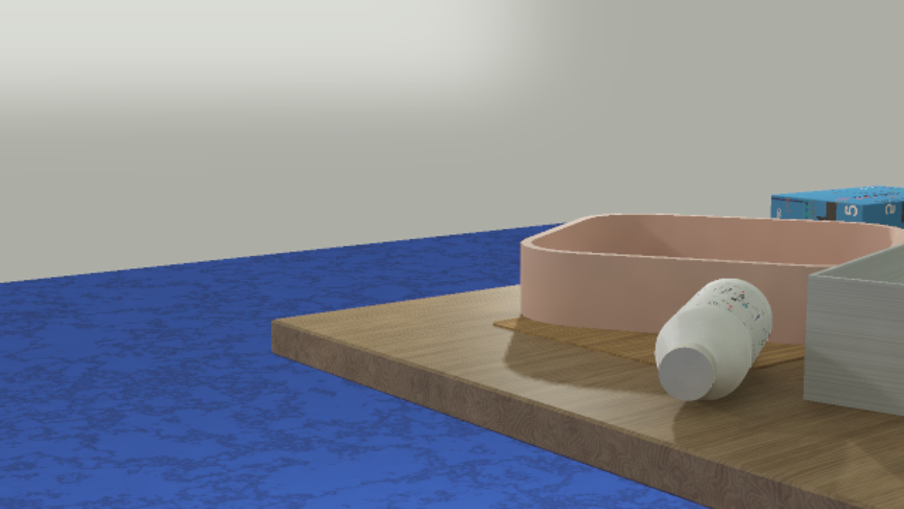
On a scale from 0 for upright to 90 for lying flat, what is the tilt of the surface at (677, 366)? about 0 degrees
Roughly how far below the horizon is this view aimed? about 9 degrees
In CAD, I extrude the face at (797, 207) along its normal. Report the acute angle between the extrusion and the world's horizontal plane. about 0 degrees
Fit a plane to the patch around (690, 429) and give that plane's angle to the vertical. about 90 degrees
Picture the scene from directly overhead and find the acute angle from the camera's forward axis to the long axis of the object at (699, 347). about 21 degrees
